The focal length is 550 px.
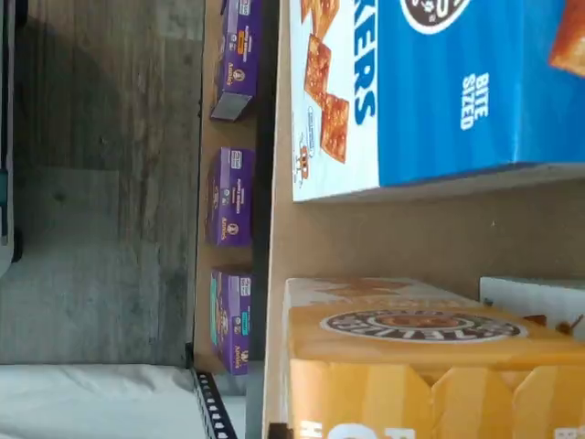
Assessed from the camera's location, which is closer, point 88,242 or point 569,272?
point 569,272

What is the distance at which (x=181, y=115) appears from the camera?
102.8 cm

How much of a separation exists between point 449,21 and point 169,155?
3.002ft

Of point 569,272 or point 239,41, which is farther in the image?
point 239,41

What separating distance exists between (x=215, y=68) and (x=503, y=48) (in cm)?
79.7

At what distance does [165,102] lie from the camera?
3.350ft

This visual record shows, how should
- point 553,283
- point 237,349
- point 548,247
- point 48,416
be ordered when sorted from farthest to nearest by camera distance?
point 48,416
point 237,349
point 548,247
point 553,283

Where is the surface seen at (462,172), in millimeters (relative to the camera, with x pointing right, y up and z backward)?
(43, 15, -146)

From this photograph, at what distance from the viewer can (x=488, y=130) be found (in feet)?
0.439

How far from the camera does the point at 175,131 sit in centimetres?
102.5

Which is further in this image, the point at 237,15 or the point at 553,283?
the point at 237,15

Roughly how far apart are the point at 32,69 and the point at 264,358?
0.837 metres

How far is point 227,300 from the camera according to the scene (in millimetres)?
785

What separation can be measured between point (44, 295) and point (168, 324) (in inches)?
8.54

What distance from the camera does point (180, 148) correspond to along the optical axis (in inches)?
40.40

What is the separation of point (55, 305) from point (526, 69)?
98.4 centimetres

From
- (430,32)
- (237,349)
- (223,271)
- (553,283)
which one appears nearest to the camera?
(430,32)

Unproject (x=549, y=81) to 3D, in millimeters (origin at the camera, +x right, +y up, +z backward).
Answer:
(55, 33, -123)

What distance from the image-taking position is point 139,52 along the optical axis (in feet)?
3.314

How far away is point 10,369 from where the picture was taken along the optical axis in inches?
36.34

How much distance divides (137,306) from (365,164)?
869mm

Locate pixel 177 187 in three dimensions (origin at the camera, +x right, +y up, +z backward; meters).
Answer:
(-0.228, 0.077, -1.024)

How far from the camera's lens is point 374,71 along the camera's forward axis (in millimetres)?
202
